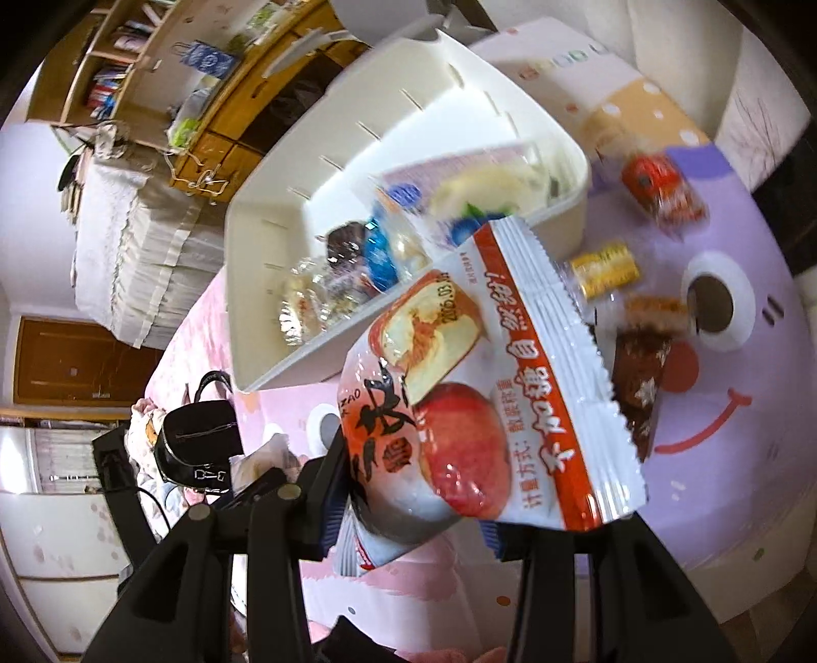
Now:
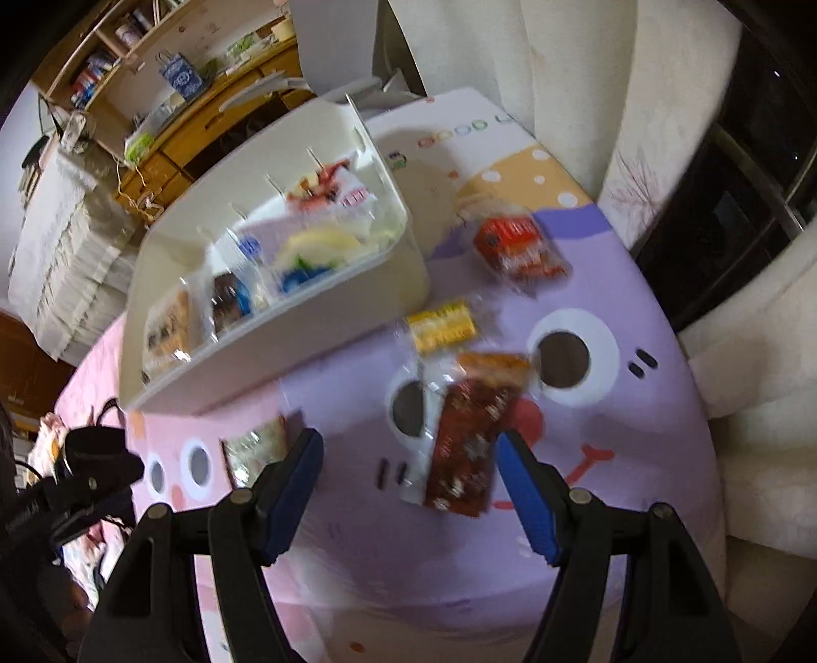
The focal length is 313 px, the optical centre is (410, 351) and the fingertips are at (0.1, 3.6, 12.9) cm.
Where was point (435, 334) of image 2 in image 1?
[602, 277]
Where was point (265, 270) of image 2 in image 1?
[430, 219]
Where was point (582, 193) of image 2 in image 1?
[700, 130]
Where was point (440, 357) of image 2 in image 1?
[607, 302]
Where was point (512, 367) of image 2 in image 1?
[675, 312]
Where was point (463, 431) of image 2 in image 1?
[640, 377]
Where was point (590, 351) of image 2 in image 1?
[732, 296]
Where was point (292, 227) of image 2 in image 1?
[443, 170]
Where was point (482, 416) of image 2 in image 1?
[653, 361]
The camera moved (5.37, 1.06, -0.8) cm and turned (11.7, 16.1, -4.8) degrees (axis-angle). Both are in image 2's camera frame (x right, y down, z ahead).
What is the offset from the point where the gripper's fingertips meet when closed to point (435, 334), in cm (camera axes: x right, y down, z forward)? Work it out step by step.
In image 1: (602, 277)
Lens distortion: too large to triangulate
Depth ≈ 20.3 cm
Right of the camera = (x - centre x) · depth / focal length = (435 - 410) · 20.3 / 313 = 1.6 cm
Down from the camera = (y - centre y) · depth / focal length = (334 - 351) · 20.3 / 313 = -1.1 cm
From the fingertips = (right, down, depth) - fingertips = (1.6, -1.1, 20.3) - (0.1, 3.6, 12.9) = (1.5, -4.7, 7.4) cm
Would closing now pinch that exact spot? no
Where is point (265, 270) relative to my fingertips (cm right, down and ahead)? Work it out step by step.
In image 1: (430, 219)
Lens distortion: too large to triangulate
Depth ≈ 16.0 cm
Right of the camera ≈ -8.2 cm
Down from the camera ≈ -4.6 cm
From the fingertips = (right, down, depth) - fingertips = (-8.2, -4.6, 16.0) - (0.1, 3.6, 12.9) = (-8.3, -8.2, 3.1) cm
Would closing now pinch that exact spot? no
